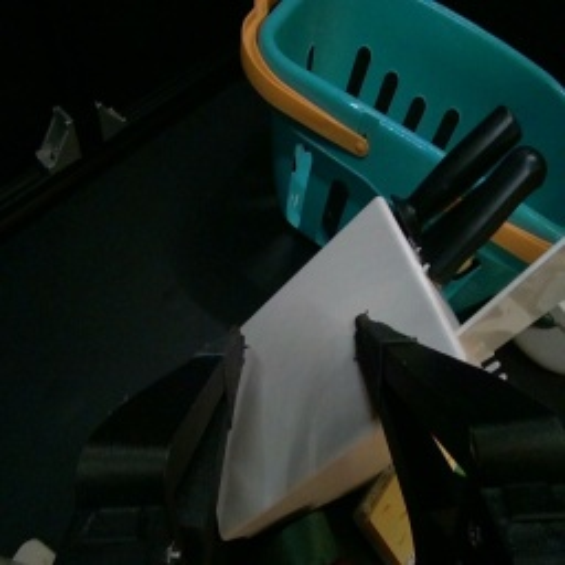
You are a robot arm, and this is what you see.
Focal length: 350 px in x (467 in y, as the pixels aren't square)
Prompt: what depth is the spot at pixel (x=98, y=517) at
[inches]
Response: 2.8 in

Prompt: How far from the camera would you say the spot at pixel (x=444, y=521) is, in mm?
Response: 97 mm

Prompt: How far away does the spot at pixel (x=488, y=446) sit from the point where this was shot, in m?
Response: 0.069 m

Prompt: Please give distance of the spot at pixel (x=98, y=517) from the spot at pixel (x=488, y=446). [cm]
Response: 8.0 cm

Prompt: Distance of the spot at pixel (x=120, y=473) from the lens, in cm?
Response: 7.1 cm

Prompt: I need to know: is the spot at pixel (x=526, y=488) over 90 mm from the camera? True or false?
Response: false

